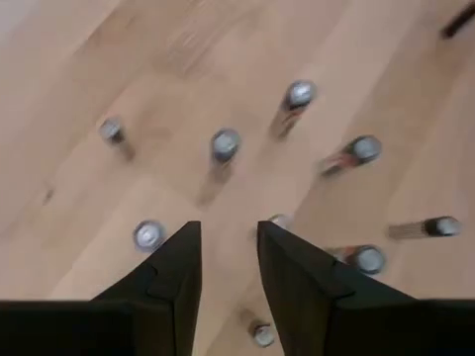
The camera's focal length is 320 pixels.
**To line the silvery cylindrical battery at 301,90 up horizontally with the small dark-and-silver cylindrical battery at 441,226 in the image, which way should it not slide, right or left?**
left

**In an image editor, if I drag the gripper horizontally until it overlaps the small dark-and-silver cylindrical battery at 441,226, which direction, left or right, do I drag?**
right

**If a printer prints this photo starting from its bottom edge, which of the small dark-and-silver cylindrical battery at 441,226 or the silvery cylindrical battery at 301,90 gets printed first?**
the small dark-and-silver cylindrical battery

